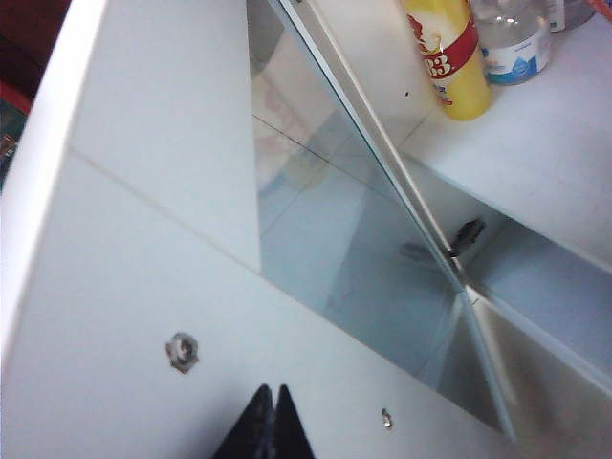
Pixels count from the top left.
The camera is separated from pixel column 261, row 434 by 8 cm.
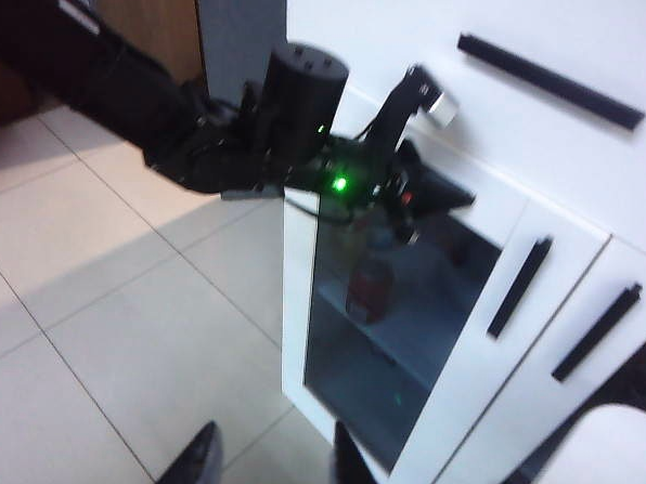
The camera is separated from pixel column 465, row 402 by 67 cm.
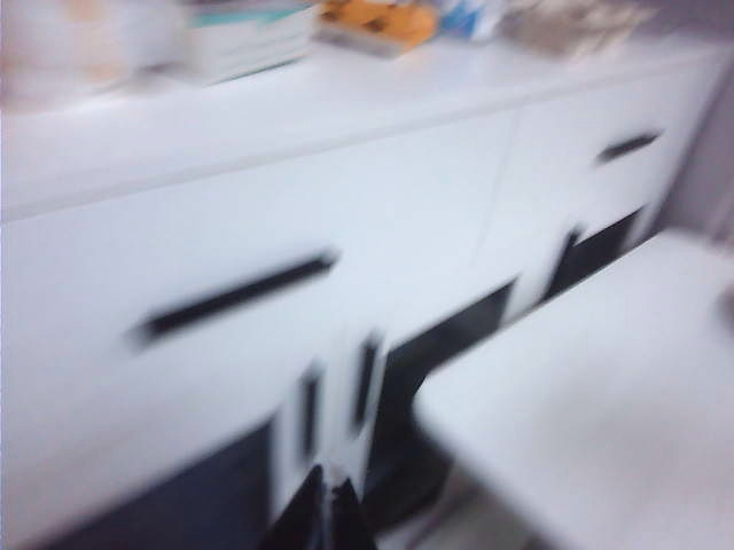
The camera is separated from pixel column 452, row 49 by 51 cm.
